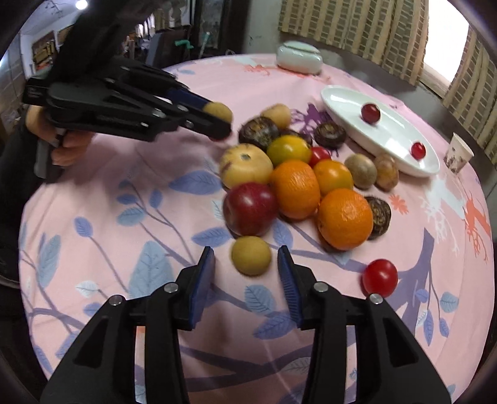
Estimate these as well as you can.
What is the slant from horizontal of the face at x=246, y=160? 6°
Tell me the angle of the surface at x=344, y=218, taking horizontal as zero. 35°
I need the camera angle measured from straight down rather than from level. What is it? 37°
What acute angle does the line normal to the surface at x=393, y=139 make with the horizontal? 86°
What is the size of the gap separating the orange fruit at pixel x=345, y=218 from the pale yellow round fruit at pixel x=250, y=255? 4 centimeters
